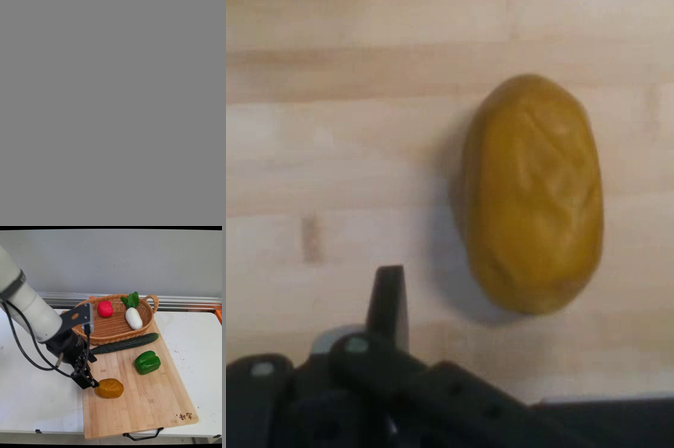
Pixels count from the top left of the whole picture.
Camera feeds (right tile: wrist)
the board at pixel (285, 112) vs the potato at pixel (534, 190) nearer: potato
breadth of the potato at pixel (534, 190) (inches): 2.1
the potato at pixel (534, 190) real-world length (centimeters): 9.1
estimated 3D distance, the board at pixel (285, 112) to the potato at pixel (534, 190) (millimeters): 117
